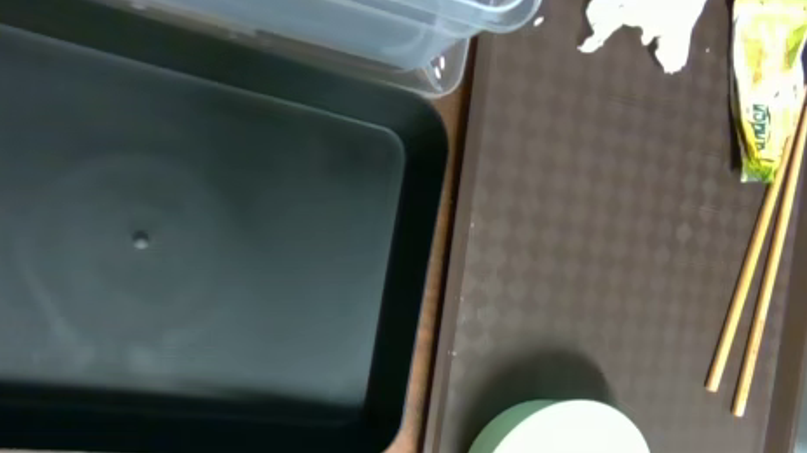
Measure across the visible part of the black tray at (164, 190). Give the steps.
Physical size ≈ 19.3 cm
Edges: (148, 452), (166, 26)
Apparent size = √((166 - 148)² + (452 - 26)²) = 426 px
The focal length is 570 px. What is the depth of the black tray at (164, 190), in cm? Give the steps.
Depth = focal length × physical size / apparent size = 570 × 19.3 / 426 = 25.8 cm
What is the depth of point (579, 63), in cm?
35.2
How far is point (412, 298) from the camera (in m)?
0.302
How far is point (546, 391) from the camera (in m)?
0.359
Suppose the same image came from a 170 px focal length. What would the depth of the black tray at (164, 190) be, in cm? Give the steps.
Depth = focal length × physical size / apparent size = 170 × 19.3 / 426 = 7.7 cm
